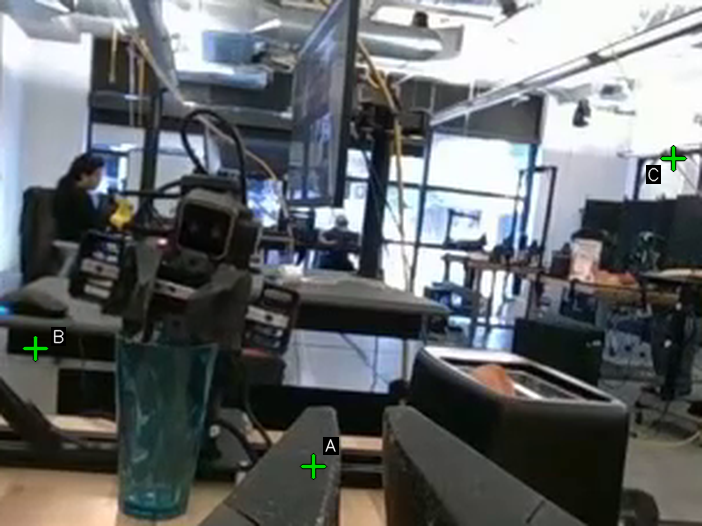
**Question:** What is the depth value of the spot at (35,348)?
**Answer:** Close to 116.0 centimetres.

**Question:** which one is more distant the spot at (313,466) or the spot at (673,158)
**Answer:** The spot at (673,158) is more distant.

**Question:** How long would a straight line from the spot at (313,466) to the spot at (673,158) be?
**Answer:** I'd say 641.0 centimetres.

